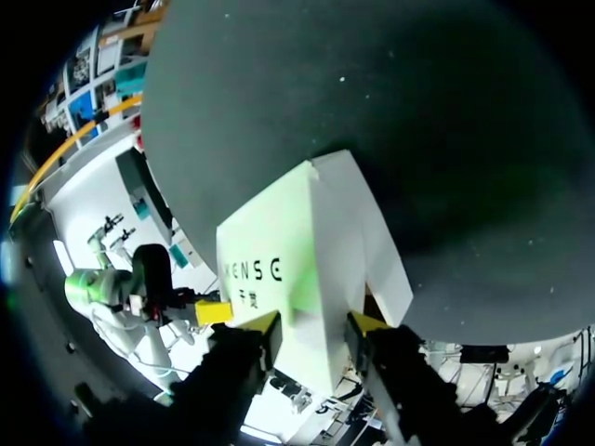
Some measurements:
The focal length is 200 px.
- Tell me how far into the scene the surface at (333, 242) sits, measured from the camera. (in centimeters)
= 10.3
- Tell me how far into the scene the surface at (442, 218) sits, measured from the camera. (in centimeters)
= 10.7
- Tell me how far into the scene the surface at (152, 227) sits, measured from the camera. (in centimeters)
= 221.5
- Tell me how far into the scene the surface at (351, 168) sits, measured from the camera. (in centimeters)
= 11.4
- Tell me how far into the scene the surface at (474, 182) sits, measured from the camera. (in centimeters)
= 8.0
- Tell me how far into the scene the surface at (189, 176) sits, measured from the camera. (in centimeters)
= 30.8
